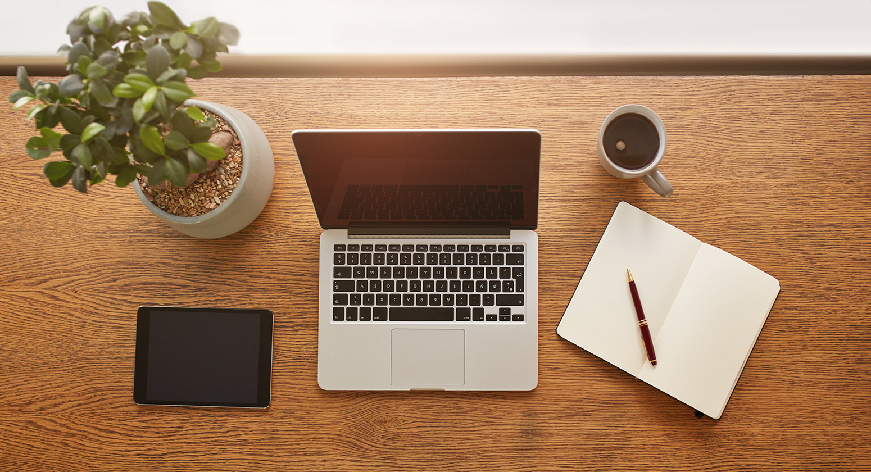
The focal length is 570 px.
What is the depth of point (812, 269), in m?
0.819
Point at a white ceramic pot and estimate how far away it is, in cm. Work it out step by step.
Pixel: (244, 191)
Edge pixels: (200, 236), (259, 128)
Size in pixels = sqrt((259 - 200)^2 + (236 - 128)^2) = 123 px
Real size: about 16.4 cm
Distance = focal length * real size / size in pixels = 570 * 16.4 / 123 = 76.0 cm
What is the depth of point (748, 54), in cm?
88.7
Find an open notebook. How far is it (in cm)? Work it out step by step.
Pixel: (673, 305)
Edge pixels: (590, 259), (748, 355)
Size in pixels = sqrt((748 - 590)^2 + (355 - 259)^2) = 185 px
Real size: about 26.3 cm
Distance = focal length * real size / size in pixels = 570 * 26.3 / 185 = 81.0 cm
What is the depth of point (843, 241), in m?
0.823
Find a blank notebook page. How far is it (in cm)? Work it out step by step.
Pixel: (710, 329)
Edge pixels: (682, 400), (739, 259)
Size in pixels = sqrt((739 - 682)^2 + (400 - 259)^2) = 152 px
Real size: about 21.4 cm
Distance = focal length * real size / size in pixels = 570 * 21.4 / 152 = 80.2 cm
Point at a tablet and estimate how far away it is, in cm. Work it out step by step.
Pixel: (203, 357)
Edge pixels: (137, 355), (271, 359)
Size in pixels = sqrt((271 - 137)^2 + (359 - 355)^2) = 134 px
Real size: about 19.2 cm
Distance = focal length * real size / size in pixels = 570 * 19.2 / 134 = 81.7 cm
